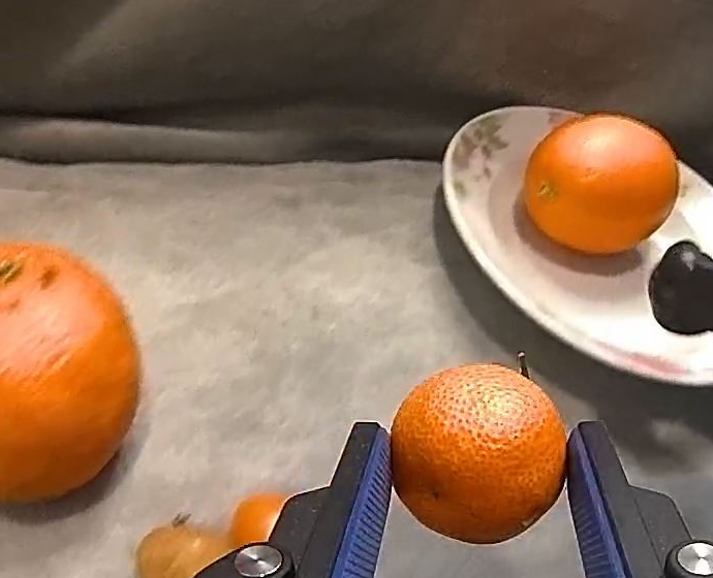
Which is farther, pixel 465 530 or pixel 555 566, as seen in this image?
pixel 555 566

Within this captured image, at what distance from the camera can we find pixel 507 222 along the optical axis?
0.284m

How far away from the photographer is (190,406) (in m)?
0.197

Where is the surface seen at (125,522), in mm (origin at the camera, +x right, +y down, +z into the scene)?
(-69, 66, 167)

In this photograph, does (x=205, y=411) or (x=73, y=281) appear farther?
(x=205, y=411)

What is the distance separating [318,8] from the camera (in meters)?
0.237

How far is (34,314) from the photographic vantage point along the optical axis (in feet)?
0.477

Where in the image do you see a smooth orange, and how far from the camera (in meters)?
(600, 182), 0.248 meters

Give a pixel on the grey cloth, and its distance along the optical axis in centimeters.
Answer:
(307, 252), 25.4 centimeters

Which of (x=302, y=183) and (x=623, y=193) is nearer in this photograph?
(x=623, y=193)

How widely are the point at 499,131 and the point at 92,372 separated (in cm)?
22.8

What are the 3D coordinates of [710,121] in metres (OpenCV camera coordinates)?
(0.219, -0.108, 0.345)

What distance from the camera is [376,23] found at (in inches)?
9.80

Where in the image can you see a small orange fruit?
(256,517)

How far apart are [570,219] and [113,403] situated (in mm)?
196

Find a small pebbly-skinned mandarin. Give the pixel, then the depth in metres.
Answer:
(477, 453), 0.109 metres

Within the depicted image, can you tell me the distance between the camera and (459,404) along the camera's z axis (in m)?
0.115

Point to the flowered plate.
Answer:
(492, 221)

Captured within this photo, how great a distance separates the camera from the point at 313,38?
0.249m

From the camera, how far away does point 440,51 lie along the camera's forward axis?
0.271 m

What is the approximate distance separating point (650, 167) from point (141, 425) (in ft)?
0.740

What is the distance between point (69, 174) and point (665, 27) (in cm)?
30.0
